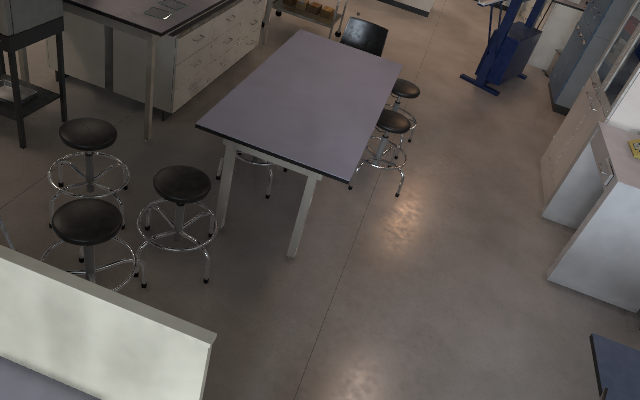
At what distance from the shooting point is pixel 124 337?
1.265 m

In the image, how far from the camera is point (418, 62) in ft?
21.524

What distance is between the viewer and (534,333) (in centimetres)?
333.6

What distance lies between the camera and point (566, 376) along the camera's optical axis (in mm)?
3120

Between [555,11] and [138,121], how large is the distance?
5770 mm

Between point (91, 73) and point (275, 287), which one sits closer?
point (275, 287)

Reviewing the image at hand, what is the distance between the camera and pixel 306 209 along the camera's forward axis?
10.076 ft

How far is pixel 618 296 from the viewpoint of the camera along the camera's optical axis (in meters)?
3.677

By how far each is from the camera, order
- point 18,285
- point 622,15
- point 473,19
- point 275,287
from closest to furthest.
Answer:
point 18,285 < point 275,287 < point 622,15 < point 473,19

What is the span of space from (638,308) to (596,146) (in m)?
1.172

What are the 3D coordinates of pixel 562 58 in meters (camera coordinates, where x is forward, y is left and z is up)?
(6.647, -3.053, 1.782)

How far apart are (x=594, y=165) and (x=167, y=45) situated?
3328 millimetres

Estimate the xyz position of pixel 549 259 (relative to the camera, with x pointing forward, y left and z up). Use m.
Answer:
(3.989, -1.734, -0.450)

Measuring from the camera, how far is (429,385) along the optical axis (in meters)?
2.840

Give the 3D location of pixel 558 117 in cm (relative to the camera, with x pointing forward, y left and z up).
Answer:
(624.0, -281.9, 97.5)

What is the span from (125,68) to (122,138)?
56.4 cm

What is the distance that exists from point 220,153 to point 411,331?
1.967 meters

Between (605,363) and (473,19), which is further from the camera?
(473,19)

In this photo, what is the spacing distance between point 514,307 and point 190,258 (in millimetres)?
2112

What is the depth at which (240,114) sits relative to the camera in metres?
3.099

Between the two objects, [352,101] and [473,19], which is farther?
[473,19]

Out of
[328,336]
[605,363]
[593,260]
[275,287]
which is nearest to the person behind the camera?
[605,363]

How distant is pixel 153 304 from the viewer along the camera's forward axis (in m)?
2.826
